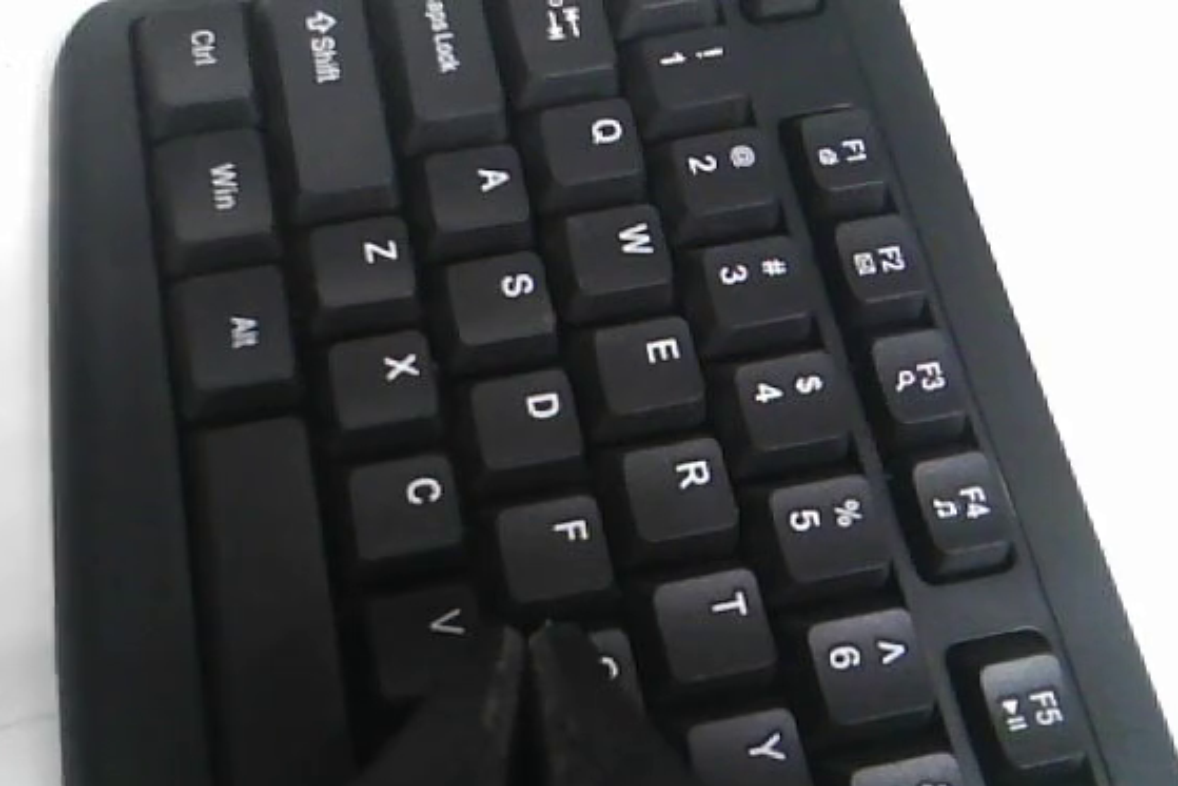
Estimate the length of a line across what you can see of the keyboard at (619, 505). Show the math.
True size ≈ 14.7 cm
Edges: (57, 505), (1082, 505)
Size in the image = 1082 - 57 = 1025 px
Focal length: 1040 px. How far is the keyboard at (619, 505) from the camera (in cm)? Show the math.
Depth = focal length · true size / size in the image = 1040 · 14.7 / 1025 = 14.9 cm
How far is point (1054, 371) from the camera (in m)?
0.179
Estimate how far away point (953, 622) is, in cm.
14.5
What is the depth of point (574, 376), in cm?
15.3
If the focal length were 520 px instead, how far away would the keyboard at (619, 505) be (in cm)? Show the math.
Depth = focal length · true size / size in the image = 520 · 14.7 / 1025 = 7.5 cm
